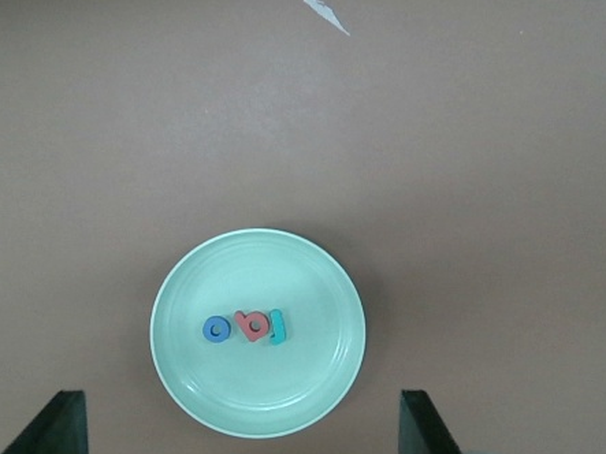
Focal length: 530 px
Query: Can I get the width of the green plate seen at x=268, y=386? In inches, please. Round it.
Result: 8 inches
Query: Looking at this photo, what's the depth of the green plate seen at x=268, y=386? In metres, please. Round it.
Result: 0.51 metres
